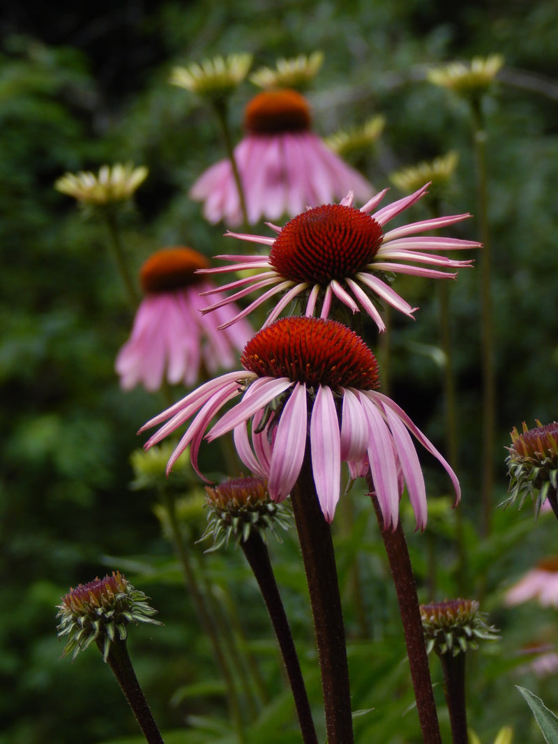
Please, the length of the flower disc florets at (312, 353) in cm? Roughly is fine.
~4 centimetres.

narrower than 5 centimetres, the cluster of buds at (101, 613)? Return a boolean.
True

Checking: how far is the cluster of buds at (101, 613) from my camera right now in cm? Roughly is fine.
~32 centimetres.

